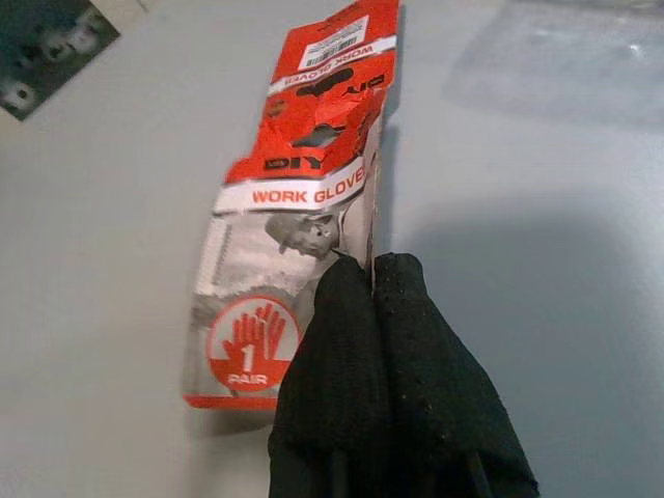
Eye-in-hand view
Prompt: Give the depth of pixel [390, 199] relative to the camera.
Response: Roughly 12.8 centimeters.

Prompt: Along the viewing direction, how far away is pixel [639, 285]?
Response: 8.9 centimeters or so.

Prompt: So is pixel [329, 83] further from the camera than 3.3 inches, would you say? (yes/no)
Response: Yes

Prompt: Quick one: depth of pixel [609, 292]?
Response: The camera is 9.1 centimeters from pixel [609, 292].

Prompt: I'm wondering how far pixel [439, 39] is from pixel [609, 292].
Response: Close to 10.7 centimeters.

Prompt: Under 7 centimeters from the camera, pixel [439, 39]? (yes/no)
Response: No

